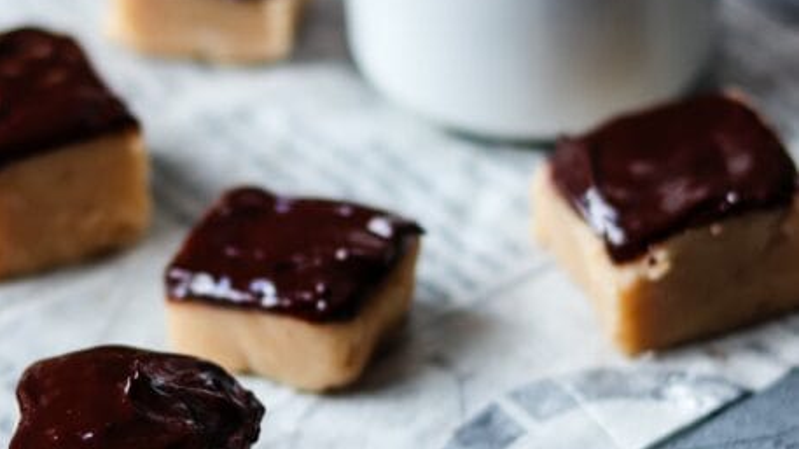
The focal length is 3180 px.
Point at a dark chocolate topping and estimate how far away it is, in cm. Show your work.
Pixel: (132, 428)
Edges: (18, 427), (259, 428)
Apparent size = √((259 − 18)² + (428 − 427)²) = 241 px
Physical size ≈ 3.4 cm
Distance = focal length × physical size ÷ apparent size = 3180 × 3.4 ÷ 241 = 44.9 cm
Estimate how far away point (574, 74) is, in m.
0.531
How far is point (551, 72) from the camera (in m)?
0.530
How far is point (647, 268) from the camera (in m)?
0.485
